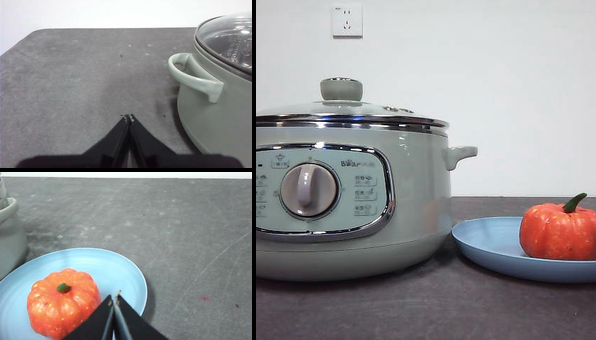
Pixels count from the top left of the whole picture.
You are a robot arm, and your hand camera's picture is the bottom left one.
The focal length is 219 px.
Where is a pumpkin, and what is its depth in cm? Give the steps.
Pixel: (62, 303)
Edges: (30, 324), (91, 277)
Apparent span = sqrt((91 - 30)^2 + (324 - 277)^2) = 77 px
True span ≈ 7.8 cm
Depth = focal length * true span / apparent span = 219 * 7.8 / 77 = 22.2 cm
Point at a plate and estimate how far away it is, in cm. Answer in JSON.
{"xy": [115, 270], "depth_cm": 32.7}
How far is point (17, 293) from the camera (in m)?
0.30
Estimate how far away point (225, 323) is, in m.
0.25
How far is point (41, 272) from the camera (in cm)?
33.5
